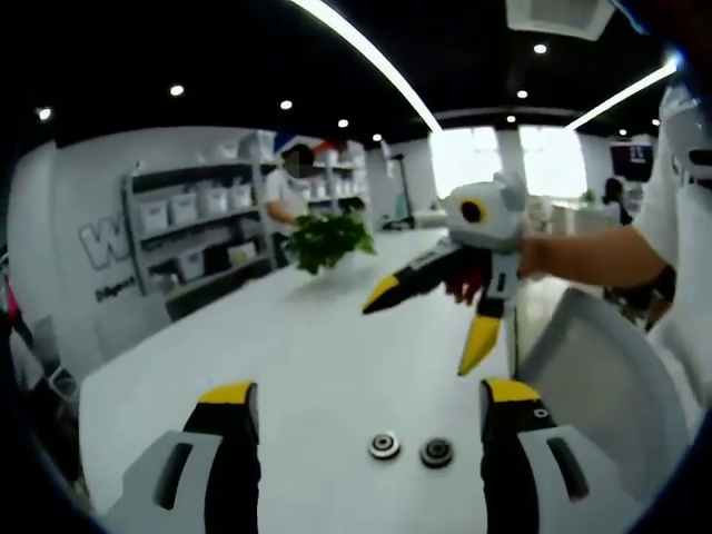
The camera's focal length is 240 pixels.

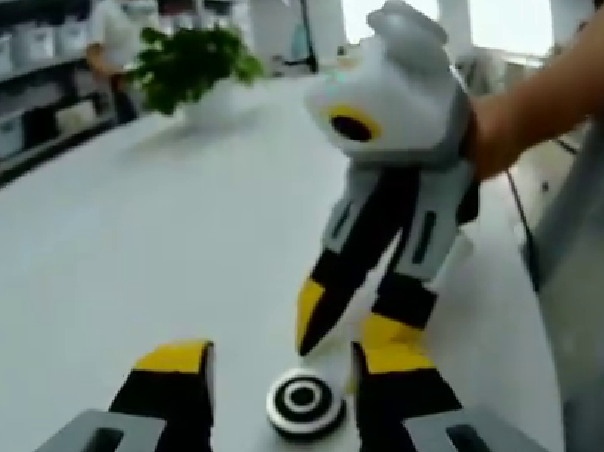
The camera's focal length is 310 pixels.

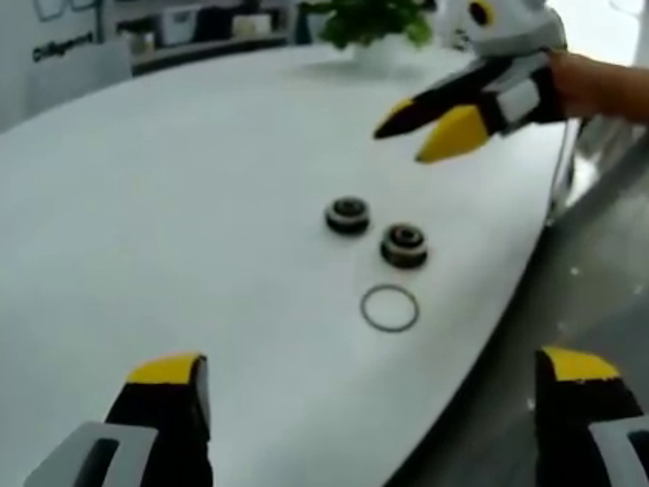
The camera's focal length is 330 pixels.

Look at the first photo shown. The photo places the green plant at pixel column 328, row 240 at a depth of 85.6 cm.
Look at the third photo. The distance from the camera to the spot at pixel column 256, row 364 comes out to 20.6 cm.
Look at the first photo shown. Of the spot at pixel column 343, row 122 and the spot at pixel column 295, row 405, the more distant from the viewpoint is the spot at pixel column 343, row 122.
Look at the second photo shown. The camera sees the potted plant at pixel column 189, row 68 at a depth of 62.7 cm.
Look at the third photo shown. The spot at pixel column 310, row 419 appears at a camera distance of 17.8 cm.
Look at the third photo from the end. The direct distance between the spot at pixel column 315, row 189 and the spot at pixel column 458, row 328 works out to 340.5 cm.
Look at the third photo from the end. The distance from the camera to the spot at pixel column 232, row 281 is 258.9 cm.
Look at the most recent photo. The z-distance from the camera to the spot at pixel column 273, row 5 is 243.8 cm.
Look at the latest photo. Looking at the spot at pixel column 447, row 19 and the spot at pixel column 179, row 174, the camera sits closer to the spot at pixel column 179, row 174.
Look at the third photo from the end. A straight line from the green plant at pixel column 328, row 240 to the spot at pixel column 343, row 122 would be 375.8 cm long.
